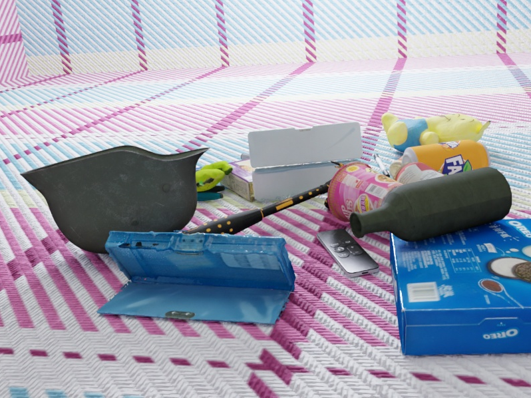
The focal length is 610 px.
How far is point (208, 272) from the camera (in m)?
0.692
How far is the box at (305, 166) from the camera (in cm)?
106.6
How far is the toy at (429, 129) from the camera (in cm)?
131.2
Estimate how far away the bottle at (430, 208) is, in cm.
75.2
